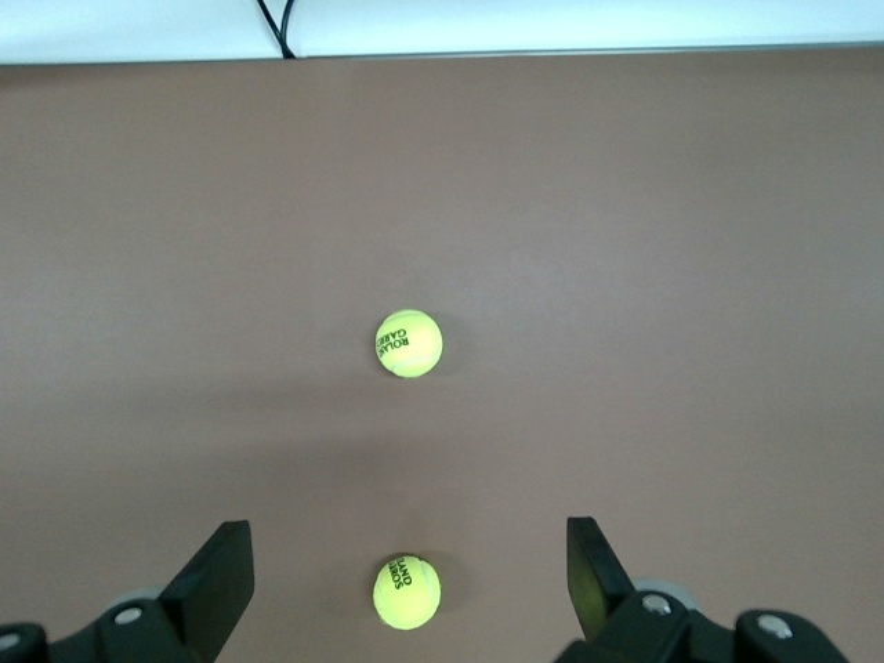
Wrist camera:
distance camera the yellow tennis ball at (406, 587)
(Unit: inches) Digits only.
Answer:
20.1
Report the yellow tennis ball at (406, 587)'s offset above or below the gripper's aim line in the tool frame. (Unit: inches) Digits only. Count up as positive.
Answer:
-8.8
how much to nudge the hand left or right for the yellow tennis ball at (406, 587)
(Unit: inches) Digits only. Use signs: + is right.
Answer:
-0.9
